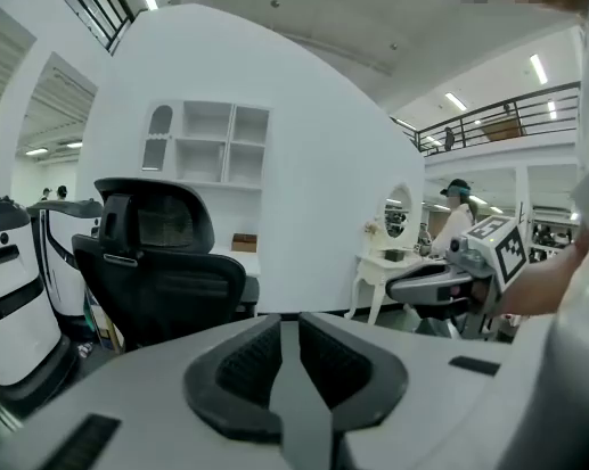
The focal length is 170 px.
What distance is there between the spot at [384, 97] and the chair at [158, 272]? Use millimeters. A rough figure will do.
=> about 7438 millimeters
What's the z-distance of the spot at [384, 97] from the camera? Use millimeters. A rough figure will do.
=> about 4638 millimeters
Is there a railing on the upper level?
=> Yes, there is a dark railing on the upper level.
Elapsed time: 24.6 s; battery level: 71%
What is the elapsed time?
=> The elapsed time is 24.6 s.
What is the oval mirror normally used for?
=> It is normally used for looking at your own reflection.
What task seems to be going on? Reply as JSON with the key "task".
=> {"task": "operating hand-held grippers in a furnished indoor space, with nothing clearly being grasped yet"}
depth of the chair at [158, 272]
Use millimeters. A rough figure will do.
=> about 304 millimeters
If I drew a straight line from the spot at [146, 137] to the spot at [387, 97], how long would it be? Use millimeters. A rough figure will do.
=> about 6943 millimeters
